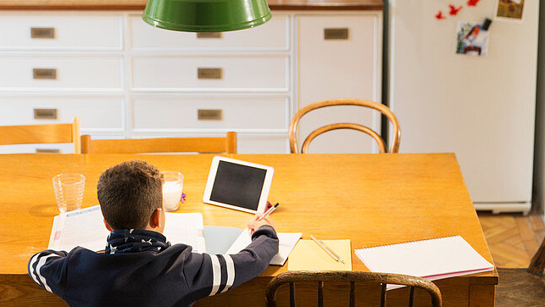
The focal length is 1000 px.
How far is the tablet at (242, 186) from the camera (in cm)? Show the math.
Edge pixels: (207, 178), (269, 192)
True size ≈ 19.1 cm
Size in pixels = √((269 − 207)² + (192 − 178)²) = 64 px
Depth = focal length × true size ÷ size in pixels = 1000 × 19.1 ÷ 64 = 298.4 cm
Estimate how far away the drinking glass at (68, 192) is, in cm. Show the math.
Edge pixels: (68, 173), (68, 212)
True size ≈ 11.5 cm
Size in pixels = 212 − 173 = 39 px
Depth = focal length × true size ÷ size in pixels = 1000 × 11.5 ÷ 39 = 294.9 cm
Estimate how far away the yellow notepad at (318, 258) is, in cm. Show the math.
Edge pixels: (289, 255), (351, 255)
True size ≈ 16.6 cm
Size in pixels = 351 − 289 = 62 px
Depth = focal length × true size ÷ size in pixels = 1000 × 16.6 ÷ 62 = 267.7 cm
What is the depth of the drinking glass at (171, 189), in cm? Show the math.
Edge pixels: (172, 171), (173, 211)
True size ≈ 12.0 cm
Size in pixels = √((173 − 172)² + (211 − 171)²) = 40 px
Depth = focal length × true size ÷ size in pixels = 1000 × 12.0 ÷ 40 = 300.0 cm
